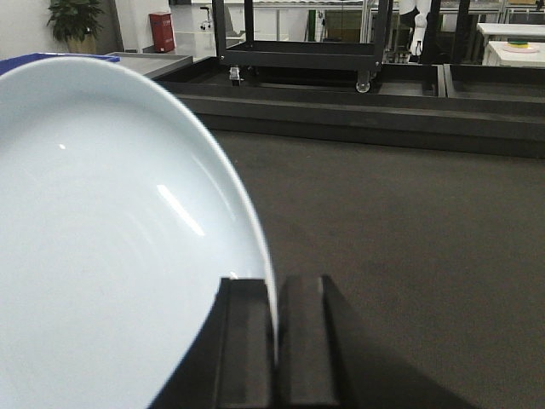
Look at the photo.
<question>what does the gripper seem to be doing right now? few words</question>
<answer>holding a white, rounded dish-like object</answer>
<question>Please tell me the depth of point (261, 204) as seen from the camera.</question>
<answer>31 in</answer>
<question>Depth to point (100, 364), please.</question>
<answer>6 in</answer>
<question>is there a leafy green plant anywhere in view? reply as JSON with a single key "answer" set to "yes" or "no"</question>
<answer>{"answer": "yes"}</answer>
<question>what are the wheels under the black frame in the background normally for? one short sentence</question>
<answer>They let the frame be rolled around on the floor.</answer>
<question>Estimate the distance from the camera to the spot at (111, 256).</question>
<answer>7 in</answer>
